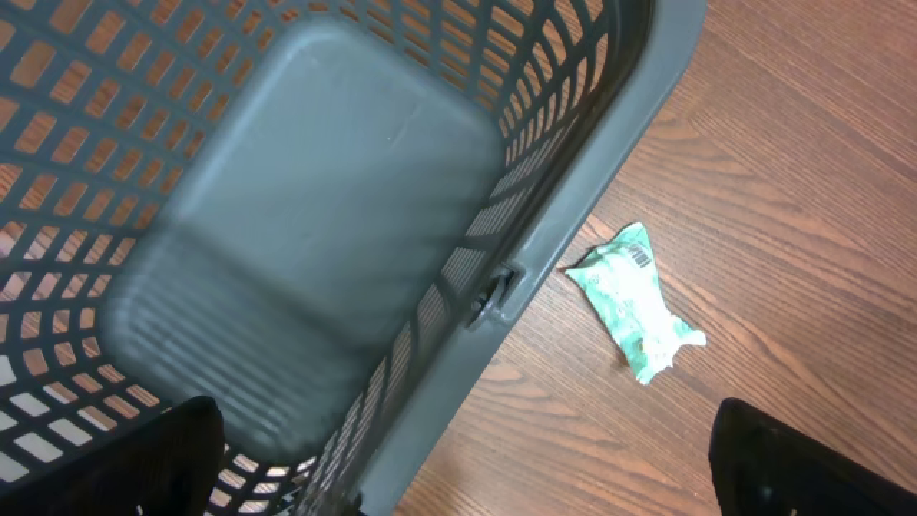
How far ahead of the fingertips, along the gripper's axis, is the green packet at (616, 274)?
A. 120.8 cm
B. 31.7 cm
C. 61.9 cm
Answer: B.
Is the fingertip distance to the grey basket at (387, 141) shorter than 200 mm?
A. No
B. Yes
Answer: A.
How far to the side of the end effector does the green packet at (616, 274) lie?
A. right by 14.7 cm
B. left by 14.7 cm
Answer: A.
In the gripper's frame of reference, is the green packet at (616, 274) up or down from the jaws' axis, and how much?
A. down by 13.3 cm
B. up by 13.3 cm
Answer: A.
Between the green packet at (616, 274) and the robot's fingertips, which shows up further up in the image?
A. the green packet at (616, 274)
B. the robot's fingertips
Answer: A.
